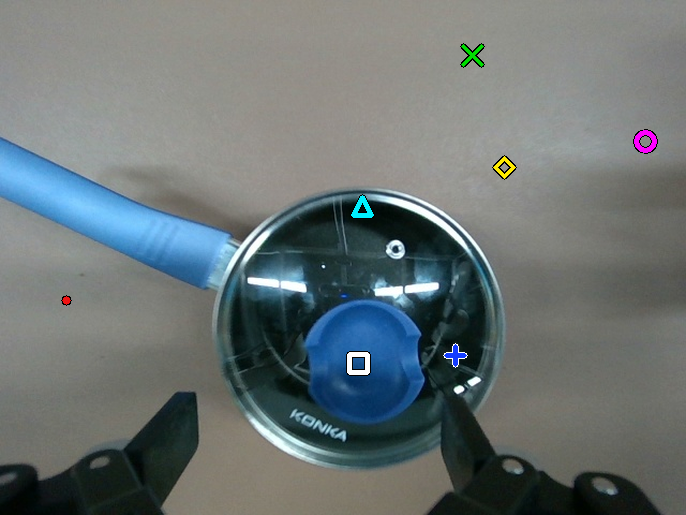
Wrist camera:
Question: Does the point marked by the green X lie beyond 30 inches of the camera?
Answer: no

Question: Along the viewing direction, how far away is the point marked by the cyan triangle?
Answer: 9.1 inches

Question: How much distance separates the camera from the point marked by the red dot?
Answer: 12.8 inches

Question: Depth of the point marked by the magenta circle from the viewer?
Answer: 12.5 inches

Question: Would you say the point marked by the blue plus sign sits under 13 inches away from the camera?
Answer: yes

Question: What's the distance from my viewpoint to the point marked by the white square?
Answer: 7.9 inches

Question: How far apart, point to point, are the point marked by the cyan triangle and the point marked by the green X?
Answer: 6.7 inches

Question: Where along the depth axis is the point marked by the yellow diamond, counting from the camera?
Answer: 12.6 inches

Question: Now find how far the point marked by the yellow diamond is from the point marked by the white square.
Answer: 8.1 inches

